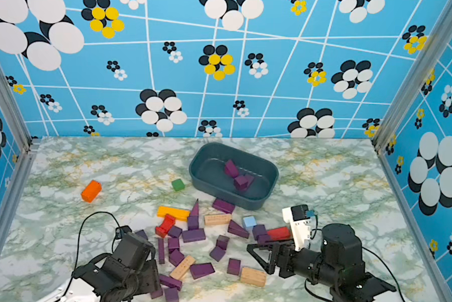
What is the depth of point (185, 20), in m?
0.957
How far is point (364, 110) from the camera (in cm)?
117.6
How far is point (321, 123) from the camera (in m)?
1.215
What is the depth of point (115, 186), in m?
1.117
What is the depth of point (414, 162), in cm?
110.0
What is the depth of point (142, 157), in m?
1.192
